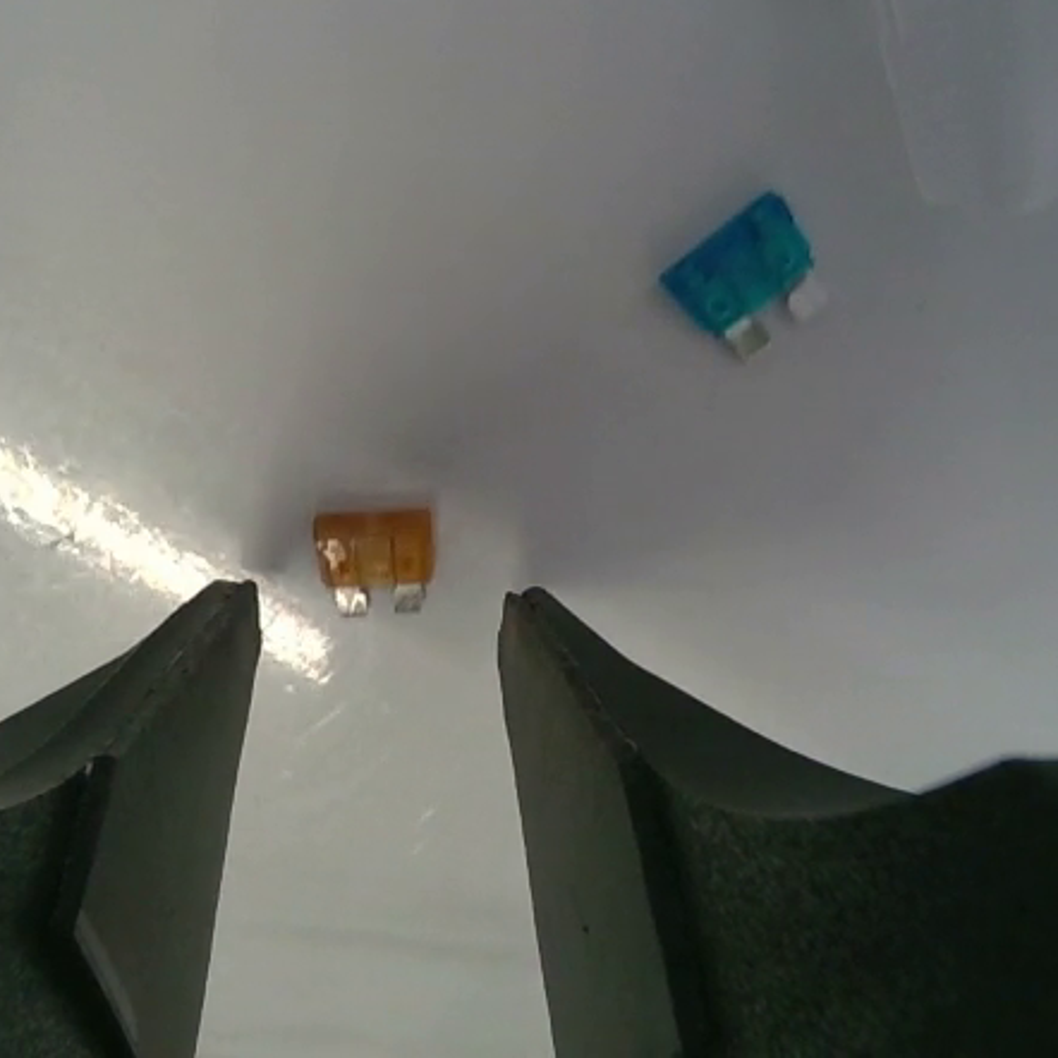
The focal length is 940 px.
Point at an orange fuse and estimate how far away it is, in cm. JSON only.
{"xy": [369, 549], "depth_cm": 15.0}
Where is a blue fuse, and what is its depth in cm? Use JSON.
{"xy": [752, 262], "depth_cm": 13.0}
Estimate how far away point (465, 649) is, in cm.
15.8
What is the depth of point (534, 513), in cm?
14.9
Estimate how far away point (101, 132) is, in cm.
13.0
